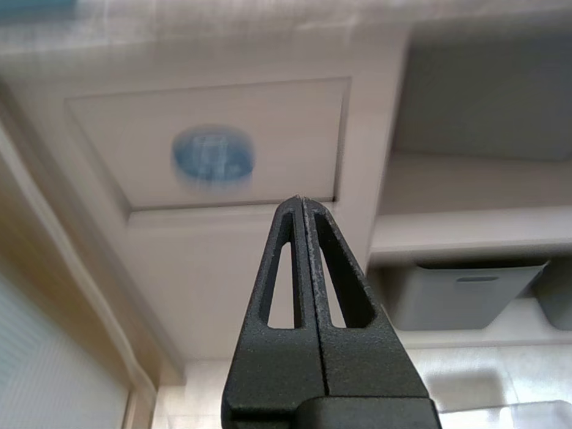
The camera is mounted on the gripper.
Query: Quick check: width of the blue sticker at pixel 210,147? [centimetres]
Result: The true width of the blue sticker at pixel 210,147 is 10.0 cm.
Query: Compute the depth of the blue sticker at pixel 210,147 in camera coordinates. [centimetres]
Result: Relative to the camera, the blue sticker at pixel 210,147 sits at a depth of 48.9 cm.
